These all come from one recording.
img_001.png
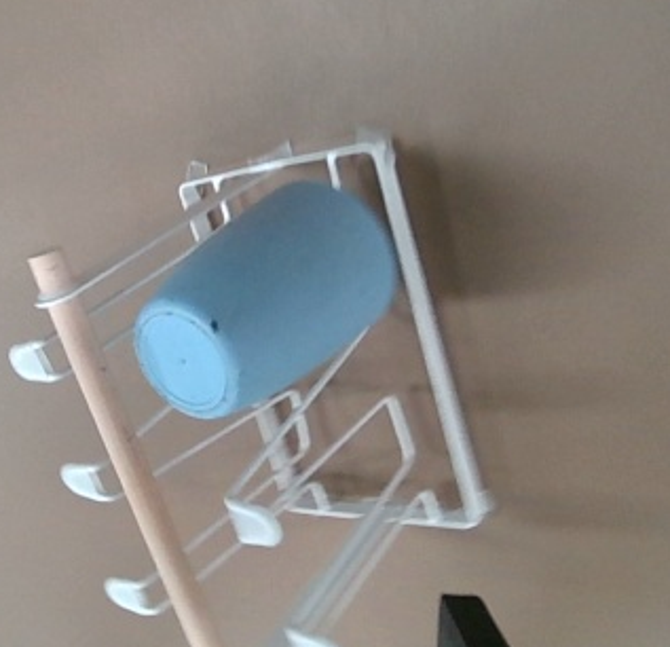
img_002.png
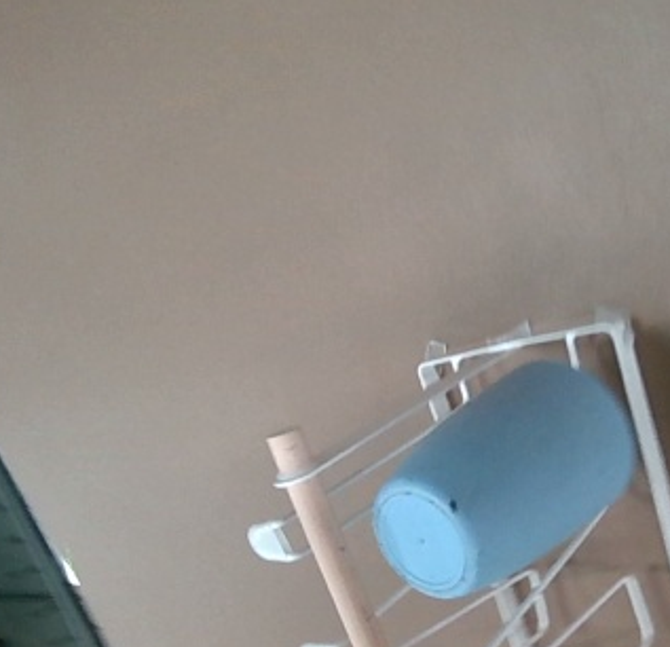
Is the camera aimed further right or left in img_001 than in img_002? right
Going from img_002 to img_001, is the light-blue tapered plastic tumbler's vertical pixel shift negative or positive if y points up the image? positive
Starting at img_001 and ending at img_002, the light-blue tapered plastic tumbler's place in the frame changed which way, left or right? right
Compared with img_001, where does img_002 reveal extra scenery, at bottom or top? top
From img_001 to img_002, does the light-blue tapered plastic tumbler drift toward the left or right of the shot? right
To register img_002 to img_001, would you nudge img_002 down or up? up
